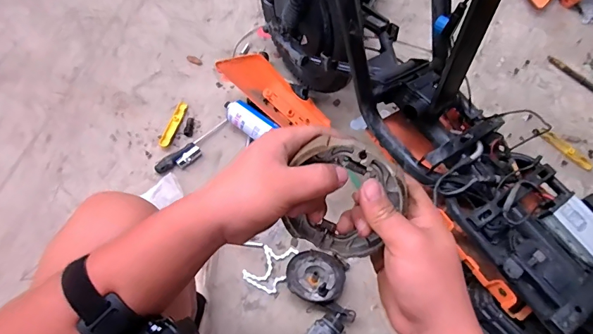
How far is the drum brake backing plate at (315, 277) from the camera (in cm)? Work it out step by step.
Edge pixels: (286, 276), (345, 276)
True size ≈ 13.1 cm
Apparent size = 345 − 286 = 59 px
Focal length ≈ 390 px
Depth = focal length × true size ÷ apparent size = 390 × 13.1 ÷ 59 = 86.6 cm
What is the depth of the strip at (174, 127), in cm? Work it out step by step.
Edge pixels: (185, 103), (161, 147)
True size ≈ 13.7 cm
Apparent size = √((185 − 161)² + (147 − 103)²) = 50 px
Depth = focal length × true size ÷ apparent size = 390 × 13.7 ÷ 50 = 106.9 cm
